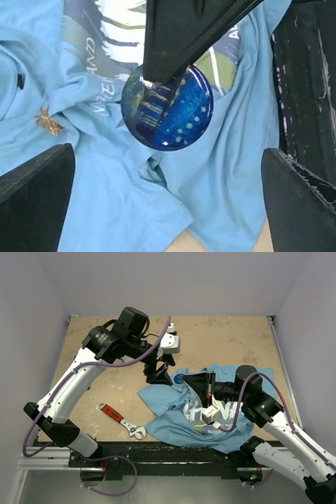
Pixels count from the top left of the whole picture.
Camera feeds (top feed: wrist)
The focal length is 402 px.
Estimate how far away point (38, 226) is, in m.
0.110
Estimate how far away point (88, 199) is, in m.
0.457
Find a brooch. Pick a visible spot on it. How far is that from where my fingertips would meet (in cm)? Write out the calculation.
Where the fingertips would meet: at (167, 154), depth ~ 14.8 cm
Brooch: at (174, 112), depth ~ 18.6 cm
Ahead = object depth - fingertip depth = 18.6 - 14.8 = 3.8 cm
Right of the fingertips ~ 0.1 cm
Down from the fingertips ~ -1.3 cm
Straight-line distance = sqrt(ahead**2 + right**2 + down**2) = sqrt(3.8**2 + 0.1**2 + (-1.3)**2) = 4.0 cm
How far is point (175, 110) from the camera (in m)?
0.186
